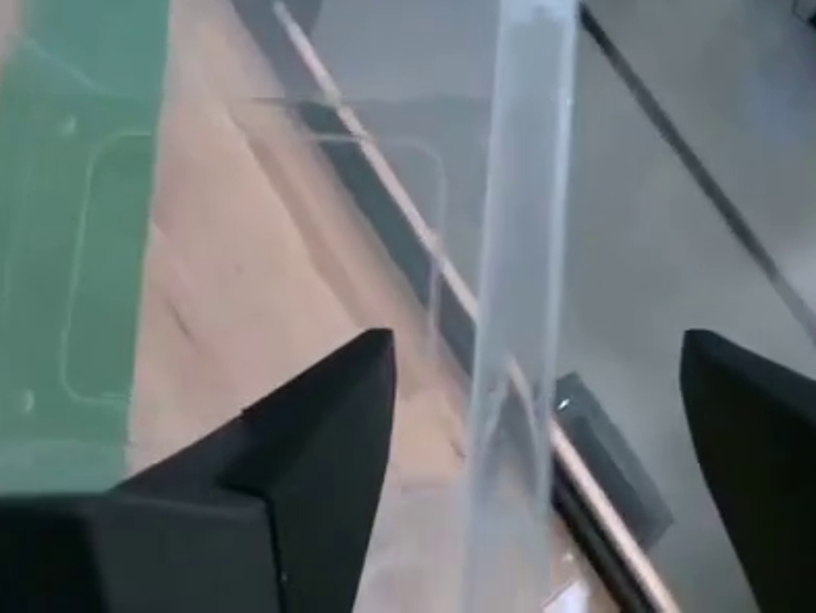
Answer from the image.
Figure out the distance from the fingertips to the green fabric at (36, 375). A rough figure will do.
about 0.41 m
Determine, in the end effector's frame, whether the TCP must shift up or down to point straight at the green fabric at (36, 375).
down
